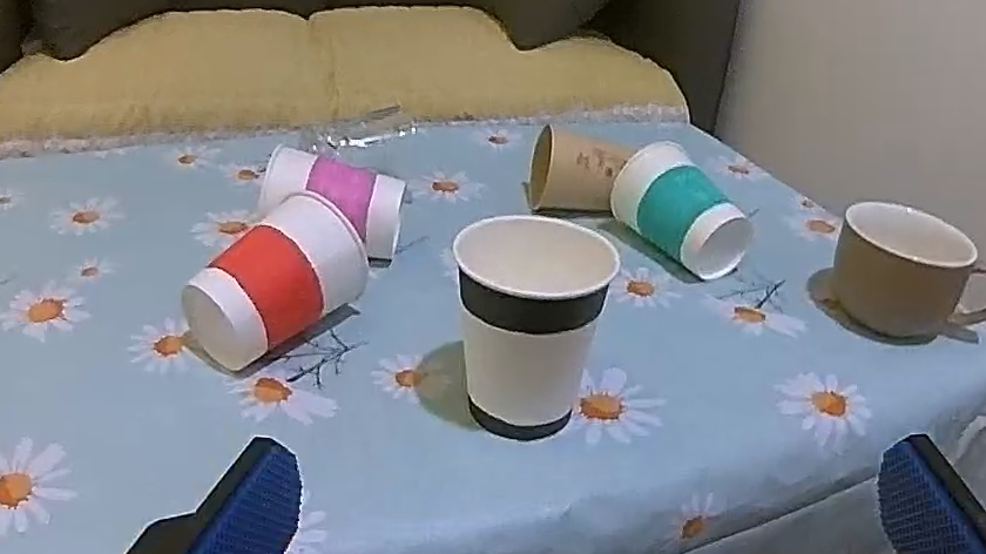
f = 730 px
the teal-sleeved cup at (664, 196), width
Measured across, the teal-sleeved cup at (664, 196) comes to 2.4 in.
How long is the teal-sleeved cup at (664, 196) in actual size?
The actual length of the teal-sleeved cup at (664, 196) is close to 4.3 in.
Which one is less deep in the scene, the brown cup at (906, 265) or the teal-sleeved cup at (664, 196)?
Weighing the brown cup at (906, 265) against the teal-sleeved cup at (664, 196) for camera distance, the nearer is the brown cup.
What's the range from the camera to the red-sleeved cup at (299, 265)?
The distance from the camera to the red-sleeved cup at (299, 265) is 14.2 in.
